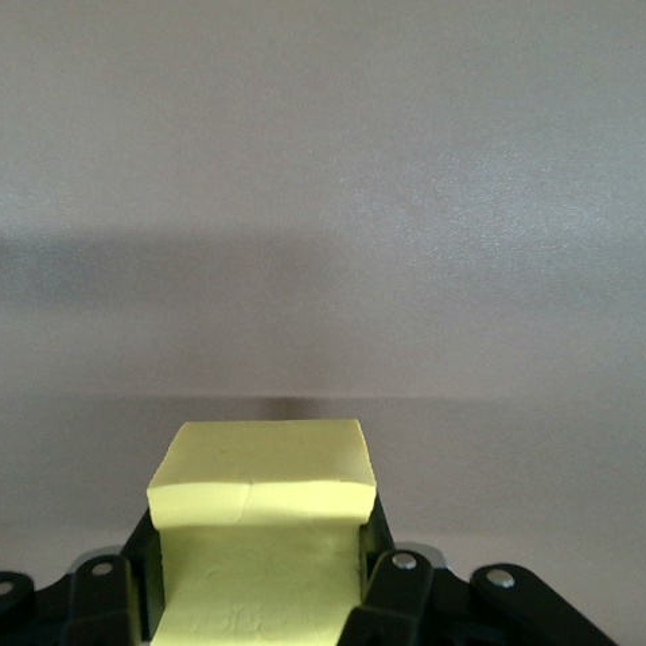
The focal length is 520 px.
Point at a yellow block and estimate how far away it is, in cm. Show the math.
Location: (260, 504)
Endpoints: (160, 532), (357, 532)
Apparent size = 357 − 160 = 197 px
True size ≈ 5.0 cm
Distance from the camera = focal length × true size / apparent size = 520 × 5.0 / 197 = 13.2 cm
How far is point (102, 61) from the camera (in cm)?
20.7
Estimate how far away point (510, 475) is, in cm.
23.1
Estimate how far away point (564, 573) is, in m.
0.238
